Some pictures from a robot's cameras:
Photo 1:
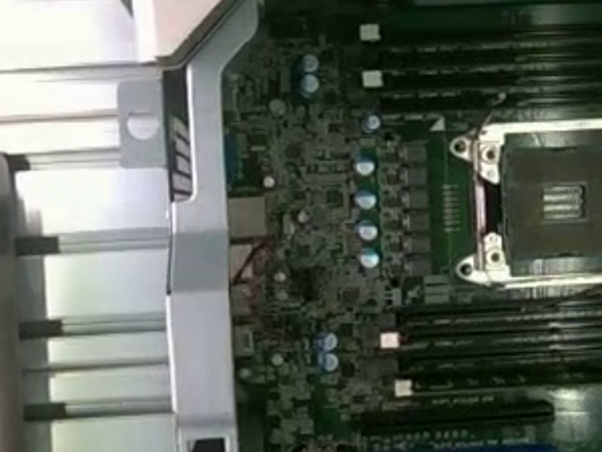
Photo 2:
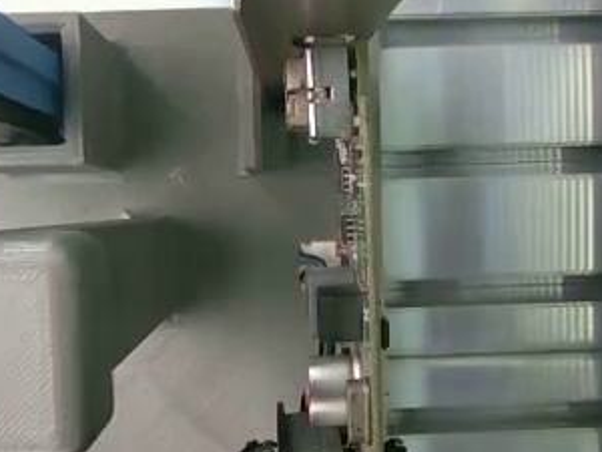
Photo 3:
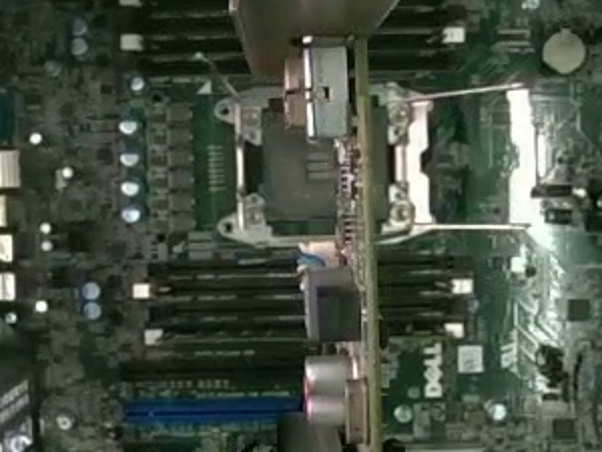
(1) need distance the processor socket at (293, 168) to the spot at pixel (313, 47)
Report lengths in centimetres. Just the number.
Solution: 25.5
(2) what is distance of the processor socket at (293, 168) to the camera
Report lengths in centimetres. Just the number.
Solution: 37.5
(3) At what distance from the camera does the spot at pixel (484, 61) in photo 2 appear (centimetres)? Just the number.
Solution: 24.1
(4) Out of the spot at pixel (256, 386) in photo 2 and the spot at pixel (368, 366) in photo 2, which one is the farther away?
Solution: spot at pixel (256, 386) in photo 2
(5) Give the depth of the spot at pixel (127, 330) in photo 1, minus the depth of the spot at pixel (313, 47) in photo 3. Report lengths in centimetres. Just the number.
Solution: 25.5
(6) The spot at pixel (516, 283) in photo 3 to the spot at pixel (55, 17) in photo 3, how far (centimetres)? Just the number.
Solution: 25.4
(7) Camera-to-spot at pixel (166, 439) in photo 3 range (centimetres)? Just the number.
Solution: 38.2
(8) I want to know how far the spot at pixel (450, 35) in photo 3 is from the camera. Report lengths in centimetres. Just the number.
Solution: 35.8
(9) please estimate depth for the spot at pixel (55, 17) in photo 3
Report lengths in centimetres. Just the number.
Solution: 37.5
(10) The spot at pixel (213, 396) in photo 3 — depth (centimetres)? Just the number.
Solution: 38.1
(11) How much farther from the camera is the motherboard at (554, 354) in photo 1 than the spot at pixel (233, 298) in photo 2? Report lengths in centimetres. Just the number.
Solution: 12.6
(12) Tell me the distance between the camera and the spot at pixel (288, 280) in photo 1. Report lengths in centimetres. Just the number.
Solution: 35.7
